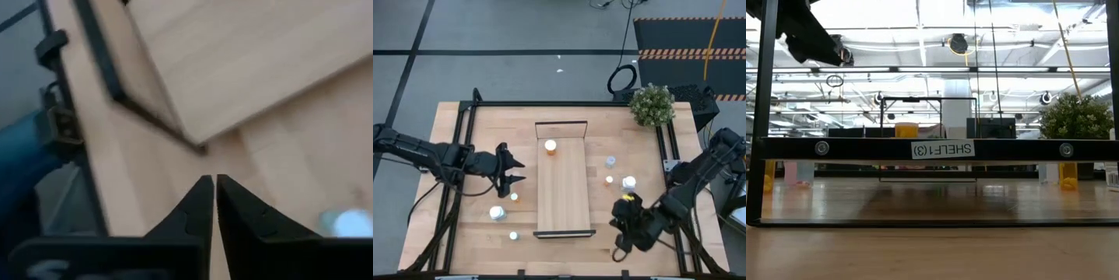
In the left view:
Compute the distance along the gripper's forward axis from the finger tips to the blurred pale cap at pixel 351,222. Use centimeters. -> 5.3 cm
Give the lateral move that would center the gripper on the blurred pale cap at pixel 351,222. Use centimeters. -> right 10.6 cm
